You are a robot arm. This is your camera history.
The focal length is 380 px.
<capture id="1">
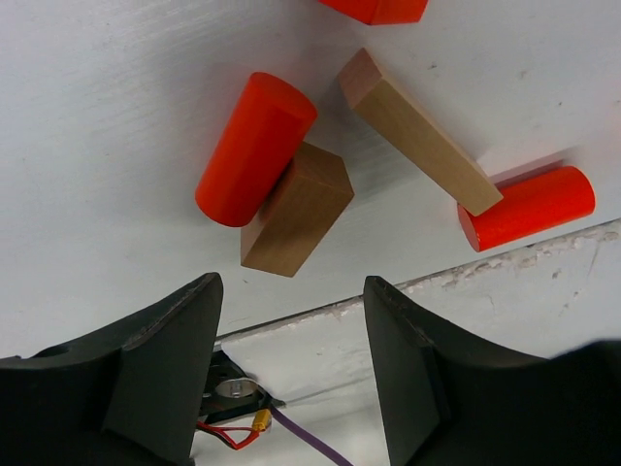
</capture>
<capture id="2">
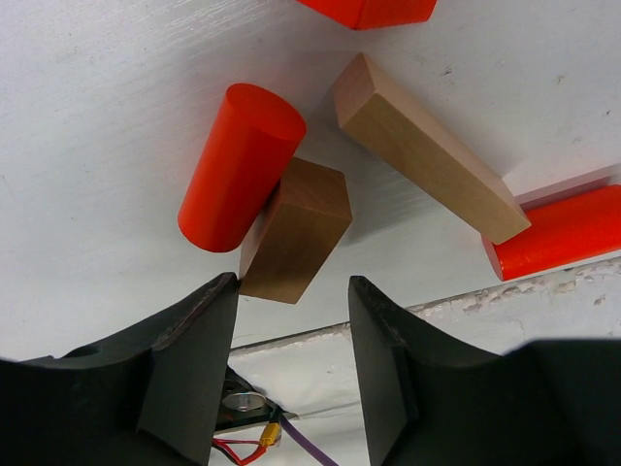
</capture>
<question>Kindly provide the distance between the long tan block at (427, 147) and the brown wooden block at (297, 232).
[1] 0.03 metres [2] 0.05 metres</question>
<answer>[2]</answer>
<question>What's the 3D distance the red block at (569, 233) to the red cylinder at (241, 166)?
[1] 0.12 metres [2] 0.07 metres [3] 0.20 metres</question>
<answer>[1]</answer>
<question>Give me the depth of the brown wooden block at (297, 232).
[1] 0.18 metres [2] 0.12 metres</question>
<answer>[2]</answer>
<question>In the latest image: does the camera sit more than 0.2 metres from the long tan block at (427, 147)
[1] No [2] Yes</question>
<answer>[1]</answer>
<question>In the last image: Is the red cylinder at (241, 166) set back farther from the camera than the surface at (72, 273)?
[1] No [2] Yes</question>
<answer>[1]</answer>
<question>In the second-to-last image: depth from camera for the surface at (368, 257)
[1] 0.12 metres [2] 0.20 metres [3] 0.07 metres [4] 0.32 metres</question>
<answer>[2]</answer>
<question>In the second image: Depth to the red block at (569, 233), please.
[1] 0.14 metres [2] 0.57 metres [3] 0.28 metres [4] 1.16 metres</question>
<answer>[1]</answer>
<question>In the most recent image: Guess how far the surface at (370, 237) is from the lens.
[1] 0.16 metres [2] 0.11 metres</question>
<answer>[1]</answer>
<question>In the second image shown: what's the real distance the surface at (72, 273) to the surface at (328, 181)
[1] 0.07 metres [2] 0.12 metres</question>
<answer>[2]</answer>
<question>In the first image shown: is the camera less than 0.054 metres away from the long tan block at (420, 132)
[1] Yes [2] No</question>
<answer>[2]</answer>
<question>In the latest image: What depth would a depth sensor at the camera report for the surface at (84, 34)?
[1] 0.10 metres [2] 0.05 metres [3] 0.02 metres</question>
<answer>[1]</answer>
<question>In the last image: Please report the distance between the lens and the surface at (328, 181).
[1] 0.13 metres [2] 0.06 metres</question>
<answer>[1]</answer>
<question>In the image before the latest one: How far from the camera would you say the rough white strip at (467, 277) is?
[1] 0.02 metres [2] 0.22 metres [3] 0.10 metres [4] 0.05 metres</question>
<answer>[2]</answer>
